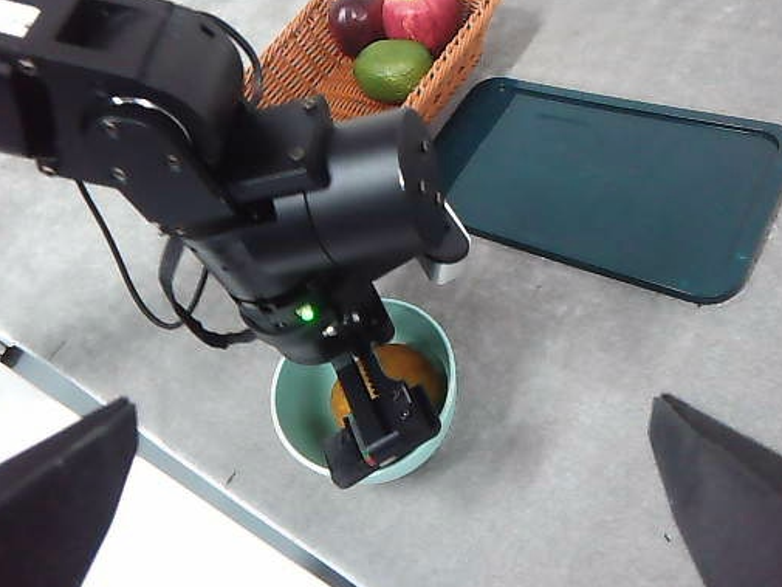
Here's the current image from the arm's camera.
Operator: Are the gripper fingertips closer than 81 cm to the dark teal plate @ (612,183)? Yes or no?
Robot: yes
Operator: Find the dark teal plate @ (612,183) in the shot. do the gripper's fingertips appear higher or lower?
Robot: lower
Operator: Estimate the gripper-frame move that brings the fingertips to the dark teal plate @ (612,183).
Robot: right: 16.4 cm / down: 7.1 cm / forward: 40.3 cm
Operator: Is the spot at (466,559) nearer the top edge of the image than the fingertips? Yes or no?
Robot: no
